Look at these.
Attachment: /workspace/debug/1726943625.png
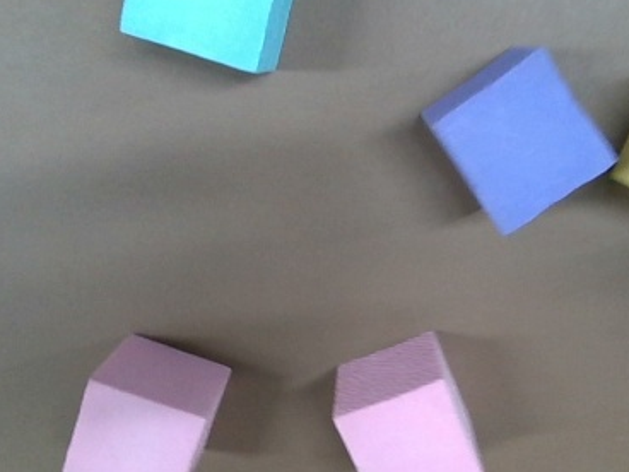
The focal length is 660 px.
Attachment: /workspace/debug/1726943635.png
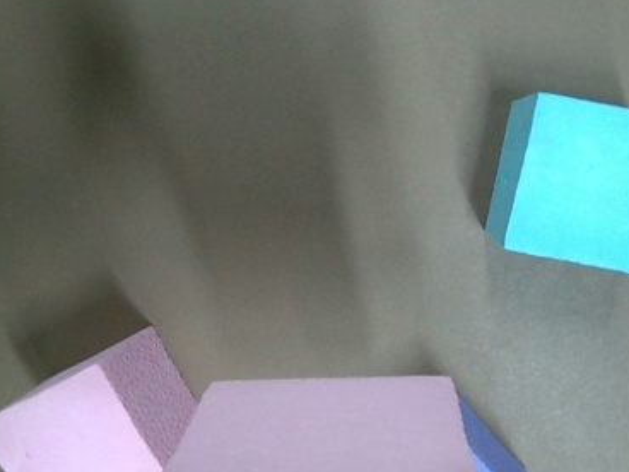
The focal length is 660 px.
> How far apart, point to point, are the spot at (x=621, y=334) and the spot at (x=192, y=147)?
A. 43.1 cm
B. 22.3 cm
B
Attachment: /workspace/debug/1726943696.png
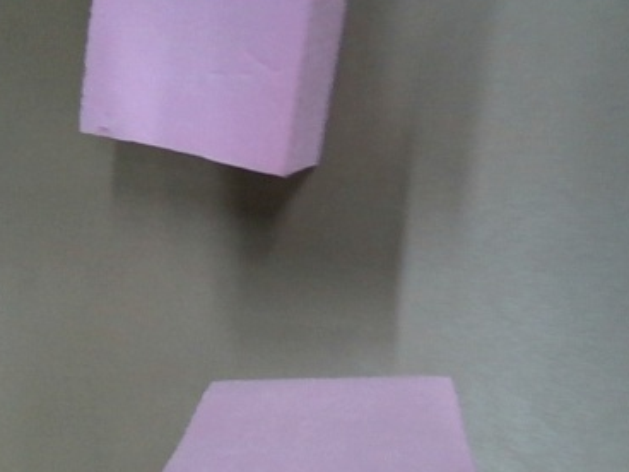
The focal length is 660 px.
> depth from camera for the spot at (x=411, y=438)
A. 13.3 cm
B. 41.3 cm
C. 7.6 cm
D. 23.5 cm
A
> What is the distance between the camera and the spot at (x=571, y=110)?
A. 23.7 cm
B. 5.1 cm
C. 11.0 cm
A
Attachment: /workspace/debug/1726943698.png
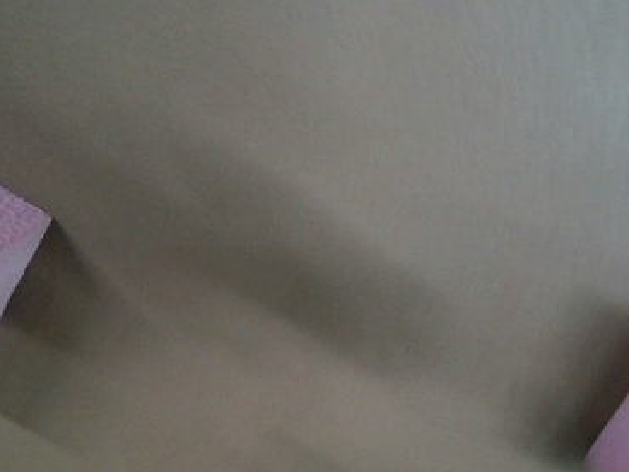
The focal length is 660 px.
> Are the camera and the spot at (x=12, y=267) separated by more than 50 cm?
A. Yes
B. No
B
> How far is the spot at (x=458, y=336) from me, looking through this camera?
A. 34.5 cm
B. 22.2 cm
B
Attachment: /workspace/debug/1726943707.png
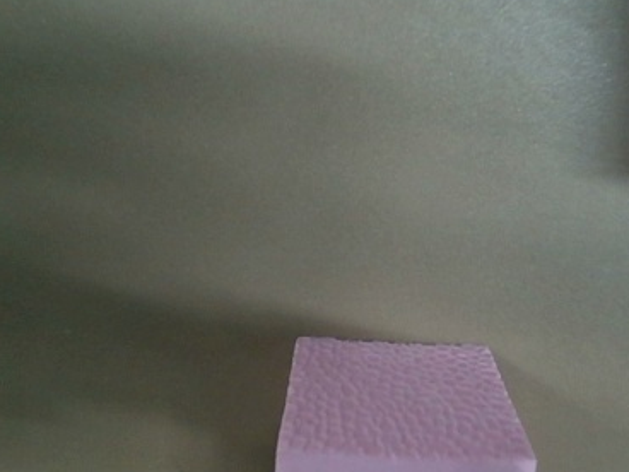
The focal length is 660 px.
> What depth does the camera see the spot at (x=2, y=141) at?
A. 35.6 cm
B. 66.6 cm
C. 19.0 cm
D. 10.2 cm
C
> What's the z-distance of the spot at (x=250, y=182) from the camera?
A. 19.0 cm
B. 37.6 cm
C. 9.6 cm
A
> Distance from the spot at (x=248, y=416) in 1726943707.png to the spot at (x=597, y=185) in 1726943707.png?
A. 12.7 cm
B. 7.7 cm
A
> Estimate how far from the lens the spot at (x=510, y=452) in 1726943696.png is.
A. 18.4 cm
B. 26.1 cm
B
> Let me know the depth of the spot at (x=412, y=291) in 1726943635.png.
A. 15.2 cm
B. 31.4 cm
B
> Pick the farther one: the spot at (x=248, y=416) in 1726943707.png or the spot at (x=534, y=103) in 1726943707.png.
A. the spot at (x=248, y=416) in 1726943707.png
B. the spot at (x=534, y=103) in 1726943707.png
A
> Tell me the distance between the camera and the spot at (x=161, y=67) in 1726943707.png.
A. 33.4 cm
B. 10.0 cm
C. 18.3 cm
C
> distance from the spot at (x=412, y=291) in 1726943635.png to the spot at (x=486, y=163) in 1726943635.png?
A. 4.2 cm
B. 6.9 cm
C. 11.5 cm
B
